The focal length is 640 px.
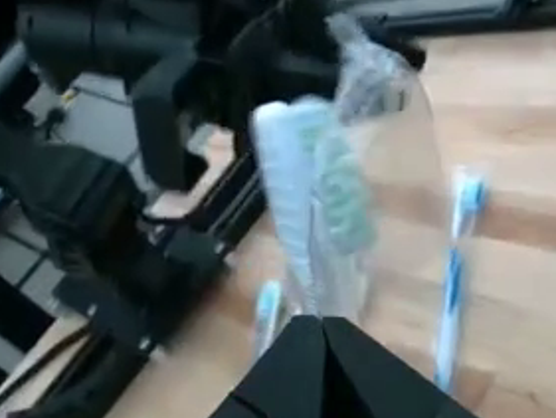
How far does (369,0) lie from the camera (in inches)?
114.06

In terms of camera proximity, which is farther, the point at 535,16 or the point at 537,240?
the point at 535,16

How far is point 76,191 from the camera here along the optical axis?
1.614 ft

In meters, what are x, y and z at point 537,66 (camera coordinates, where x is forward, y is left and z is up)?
(0.548, -0.217, 0.119)

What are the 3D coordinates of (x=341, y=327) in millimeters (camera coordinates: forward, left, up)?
(99, -10, -18)

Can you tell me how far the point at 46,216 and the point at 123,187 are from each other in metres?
0.066

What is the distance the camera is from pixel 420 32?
67.5 cm

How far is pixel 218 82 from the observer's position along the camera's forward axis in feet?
0.894

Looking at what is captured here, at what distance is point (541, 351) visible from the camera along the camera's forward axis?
1.221ft

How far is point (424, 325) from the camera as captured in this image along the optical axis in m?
0.426

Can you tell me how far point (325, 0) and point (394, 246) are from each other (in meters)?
0.225

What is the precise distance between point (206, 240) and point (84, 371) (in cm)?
16.2

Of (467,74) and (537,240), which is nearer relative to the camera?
(537,240)

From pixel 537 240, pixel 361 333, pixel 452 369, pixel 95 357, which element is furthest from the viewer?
pixel 95 357

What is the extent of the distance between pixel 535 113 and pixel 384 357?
472mm

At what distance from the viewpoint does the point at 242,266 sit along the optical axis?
578mm

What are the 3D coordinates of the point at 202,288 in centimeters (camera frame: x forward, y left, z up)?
(57.6, 6.8, -7.2)

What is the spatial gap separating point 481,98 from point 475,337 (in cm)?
24.0

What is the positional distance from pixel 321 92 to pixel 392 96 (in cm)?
3.1

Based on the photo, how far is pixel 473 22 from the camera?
0.623 m

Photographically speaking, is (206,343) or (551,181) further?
(206,343)

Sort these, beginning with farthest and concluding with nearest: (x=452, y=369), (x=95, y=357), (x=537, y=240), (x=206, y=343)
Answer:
(x=95, y=357) → (x=206, y=343) → (x=537, y=240) → (x=452, y=369)

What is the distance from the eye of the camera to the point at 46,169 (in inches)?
19.57
